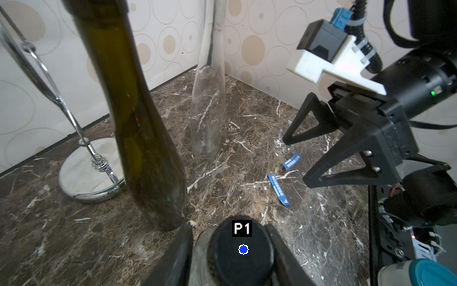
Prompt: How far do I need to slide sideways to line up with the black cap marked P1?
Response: Right by 0.7cm

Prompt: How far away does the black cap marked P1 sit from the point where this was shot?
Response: Around 6.4cm

